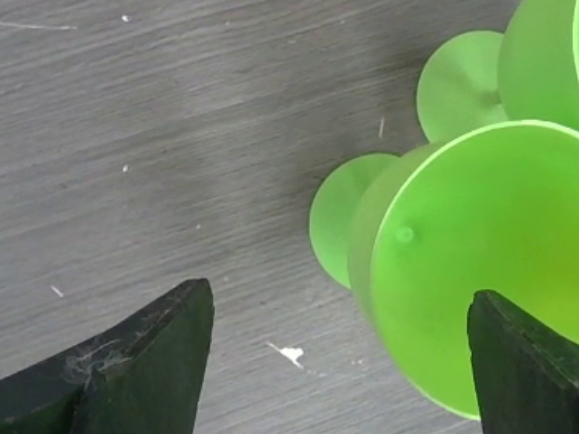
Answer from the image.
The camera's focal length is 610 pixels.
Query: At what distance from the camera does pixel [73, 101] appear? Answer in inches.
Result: 12.1 inches
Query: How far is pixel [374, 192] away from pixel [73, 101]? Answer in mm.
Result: 184 millimeters
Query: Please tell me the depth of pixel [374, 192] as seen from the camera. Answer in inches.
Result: 7.3 inches
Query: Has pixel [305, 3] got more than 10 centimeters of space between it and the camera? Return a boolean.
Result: True
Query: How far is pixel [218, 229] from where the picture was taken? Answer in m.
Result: 0.317 meters
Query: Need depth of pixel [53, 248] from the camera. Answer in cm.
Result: 31.2 centimeters
